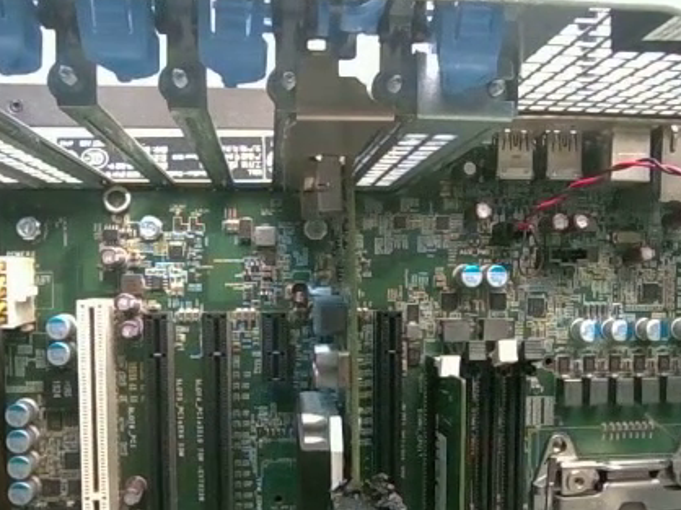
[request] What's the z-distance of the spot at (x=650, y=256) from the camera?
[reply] From the lens, the spot at (x=650, y=256) is about 23.8 cm away.
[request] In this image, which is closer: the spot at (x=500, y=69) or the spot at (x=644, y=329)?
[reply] When the spot at (x=500, y=69) and the spot at (x=644, y=329) are compared by distance to the camera, the closer is the spot at (x=500, y=69).
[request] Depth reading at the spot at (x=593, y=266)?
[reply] The spot at (x=593, y=266) appears at a camera distance of 24.5 cm.
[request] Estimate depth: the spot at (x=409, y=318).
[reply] Seen from the camera, the spot at (x=409, y=318) lies at a depth of 23.7 cm.
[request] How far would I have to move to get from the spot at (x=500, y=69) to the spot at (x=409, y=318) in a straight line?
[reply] The segment joining the spot at (x=500, y=69) and the spot at (x=409, y=318) has a length of 12.4 cm.
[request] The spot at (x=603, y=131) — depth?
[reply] The camera sees the spot at (x=603, y=131) at a depth of 22.1 cm.
